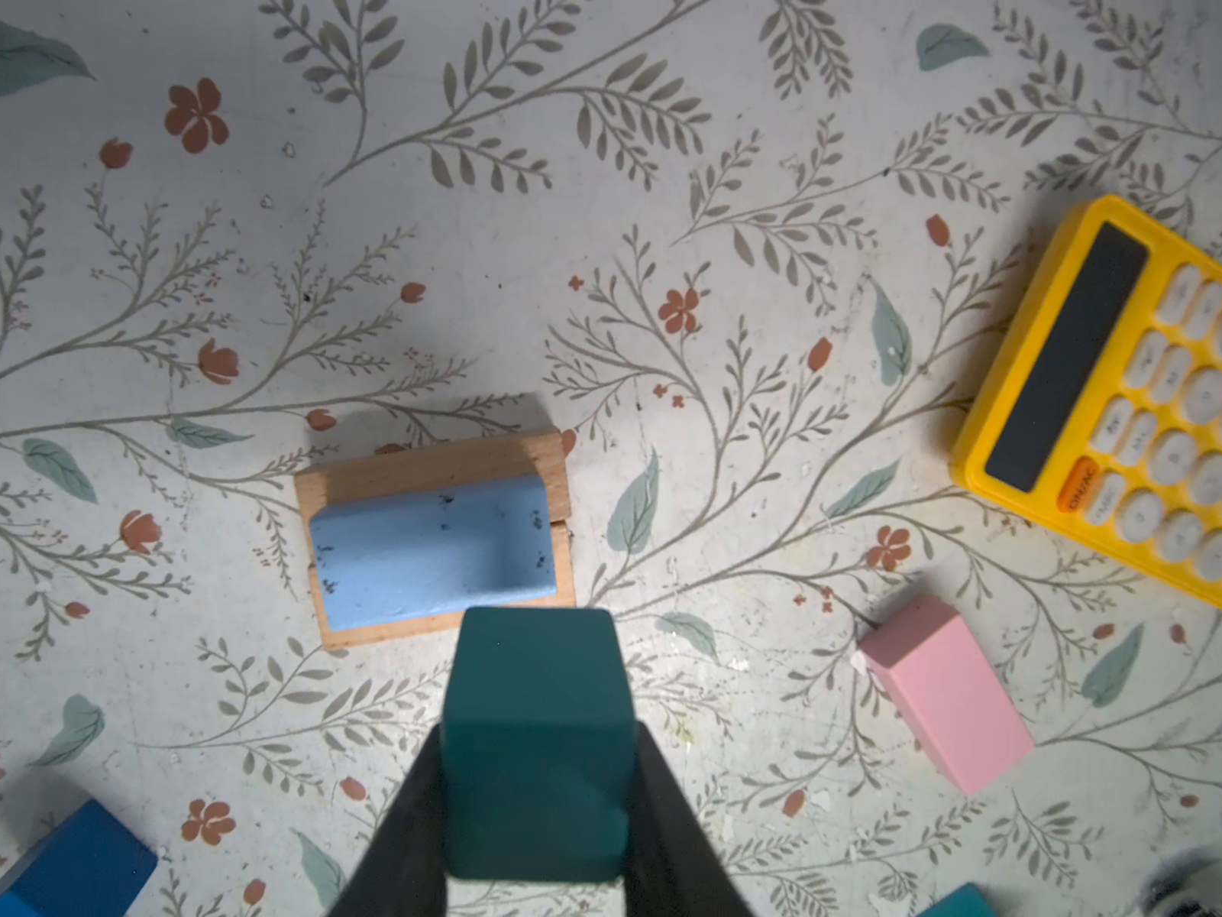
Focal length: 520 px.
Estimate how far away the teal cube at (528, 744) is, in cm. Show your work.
Actual span ≈ 2.9 cm
Opposite edges: (442, 743), (634, 746)
Span in pixels = √((634 − 442)² + (746 − 743)²) = 192 px
Depth = focal length × actual span / span in pixels = 520 × 2.9 / 192 = 7.9 cm
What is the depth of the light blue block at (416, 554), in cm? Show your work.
Actual span ≈ 6.0 cm
Opposite edges: (316, 570), (550, 535)
Span in pixels = √((550 − 316)² + (570 − 535)²) = 237 px
Depth = focal length × actual span / span in pixels = 520 × 6.0 / 237 = 13.2 cm
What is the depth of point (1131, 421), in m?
0.159
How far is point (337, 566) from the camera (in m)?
0.130
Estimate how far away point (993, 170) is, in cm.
15.9
